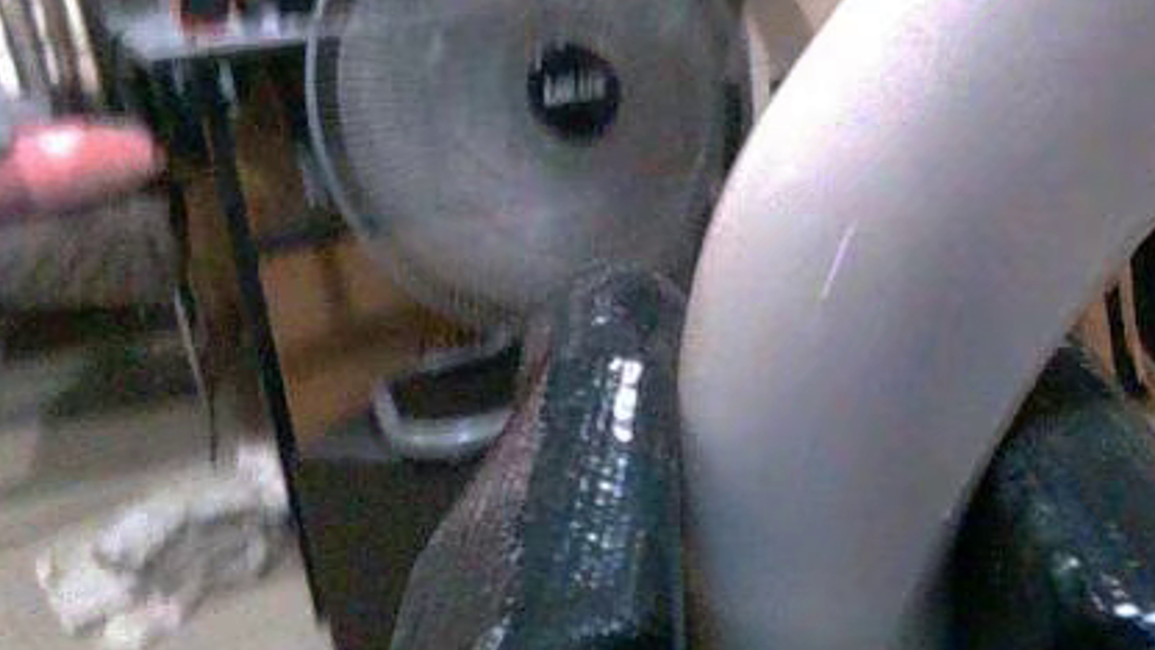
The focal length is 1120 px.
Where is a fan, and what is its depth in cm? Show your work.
Position in the image: (526, 56)
Opposite edges: (332, 188), (743, 93)
Size in the image = √((743 − 332)² + (188 − 93)²) = 422 px
True size ≈ 39.2 cm
Depth = focal length × true size ÷ size in the image = 1120 × 39.2 ÷ 422 = 104.0 cm
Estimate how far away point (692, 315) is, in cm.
7.2
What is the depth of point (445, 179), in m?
0.952
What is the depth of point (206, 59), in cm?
105.3
